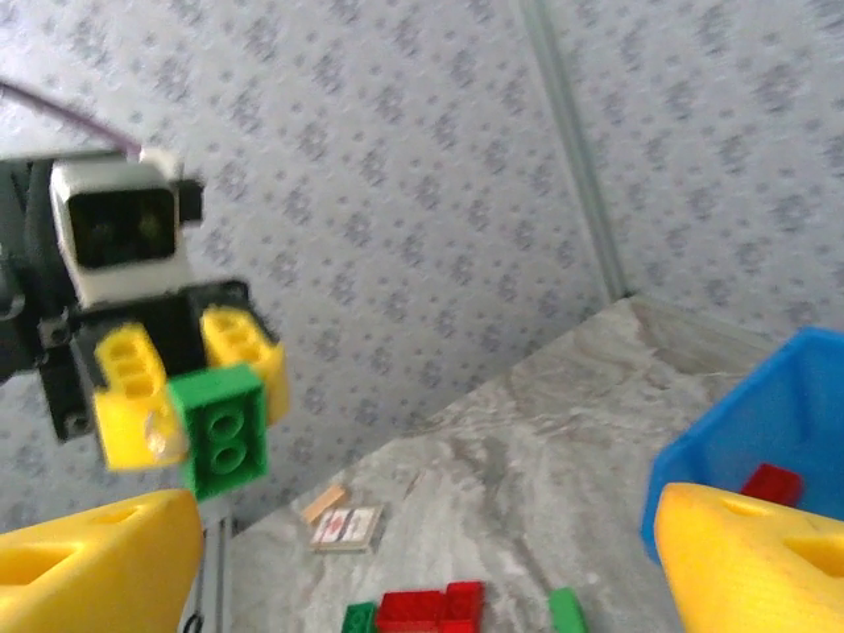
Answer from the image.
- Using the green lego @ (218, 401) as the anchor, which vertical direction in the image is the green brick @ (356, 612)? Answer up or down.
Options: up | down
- down
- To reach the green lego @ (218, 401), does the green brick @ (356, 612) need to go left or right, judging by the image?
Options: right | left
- left
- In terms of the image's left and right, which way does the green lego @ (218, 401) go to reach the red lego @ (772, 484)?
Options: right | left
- right
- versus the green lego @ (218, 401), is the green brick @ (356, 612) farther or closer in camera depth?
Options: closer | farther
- farther
